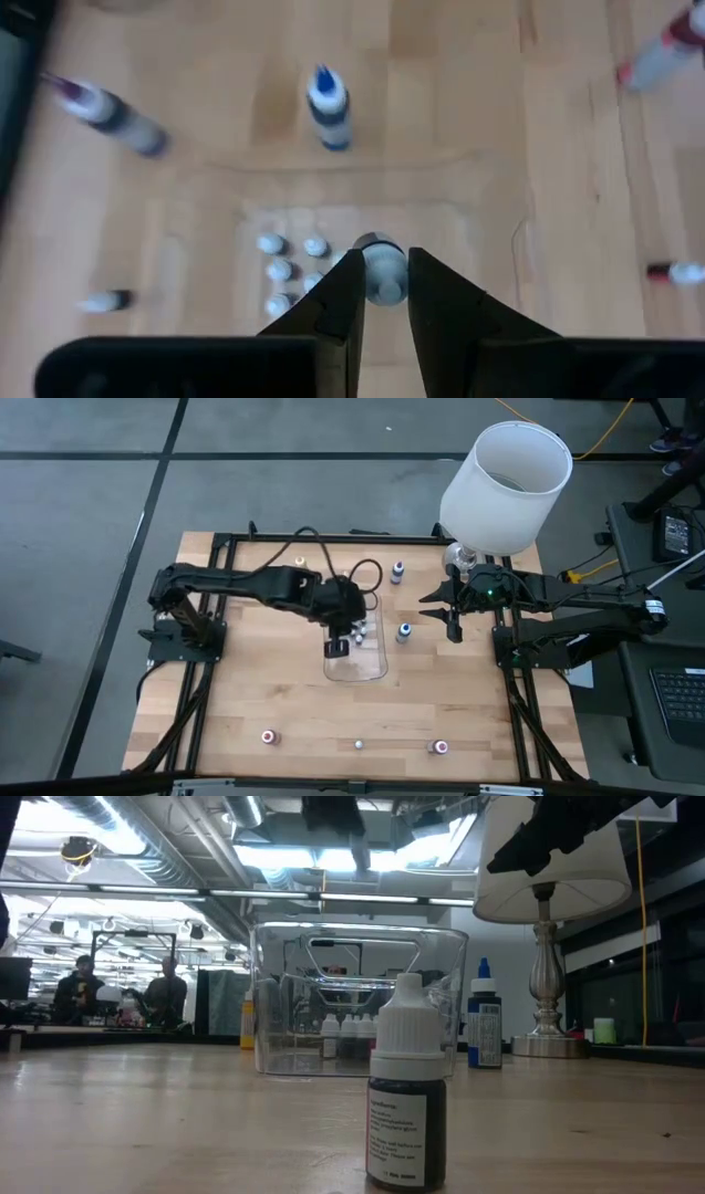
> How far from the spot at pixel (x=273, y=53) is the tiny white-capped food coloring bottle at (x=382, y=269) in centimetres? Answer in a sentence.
As the crow flies, the tiny white-capped food coloring bottle at (x=382, y=269) to the spot at pixel (x=273, y=53) is 35.4 centimetres.
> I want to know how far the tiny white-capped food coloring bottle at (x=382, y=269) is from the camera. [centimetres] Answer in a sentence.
Seen from the camera, the tiny white-capped food coloring bottle at (x=382, y=269) lies at a depth of 10.1 centimetres.
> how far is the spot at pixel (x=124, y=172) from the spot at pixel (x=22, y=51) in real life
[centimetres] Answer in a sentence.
Measured in 3D, the distance from the spot at pixel (x=22, y=51) to the spot at pixel (x=124, y=172) is 19.3 centimetres.
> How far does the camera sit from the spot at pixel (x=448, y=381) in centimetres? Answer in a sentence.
Looking through the camera, the spot at pixel (x=448, y=381) is about 7.0 centimetres away.
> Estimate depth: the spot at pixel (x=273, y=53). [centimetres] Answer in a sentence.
In this image, the depth of the spot at pixel (x=273, y=53) is roughly 38.9 centimetres.
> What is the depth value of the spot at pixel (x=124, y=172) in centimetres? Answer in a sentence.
Looking through the camera, the spot at pixel (x=124, y=172) is about 36.4 centimetres away.
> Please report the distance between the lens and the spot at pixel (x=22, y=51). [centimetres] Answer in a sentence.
The z-distance from the camera to the spot at pixel (x=22, y=51) is 39.5 centimetres.
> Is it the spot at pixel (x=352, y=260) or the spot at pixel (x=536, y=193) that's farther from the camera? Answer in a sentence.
Ranking the spot at pixel (x=352, y=260) and the spot at pixel (x=536, y=193) by depth, the farther comes out as the spot at pixel (x=536, y=193).
